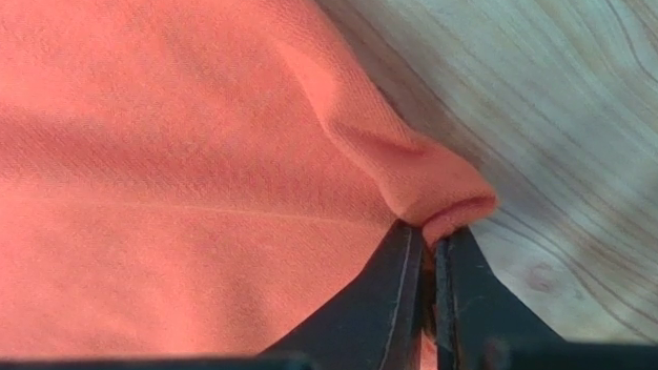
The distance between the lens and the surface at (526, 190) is 14.4 centimeters.
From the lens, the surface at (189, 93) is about 13.3 centimeters away.
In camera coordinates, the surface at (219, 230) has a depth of 15.3 centimeters.
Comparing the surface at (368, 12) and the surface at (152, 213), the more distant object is the surface at (152, 213).
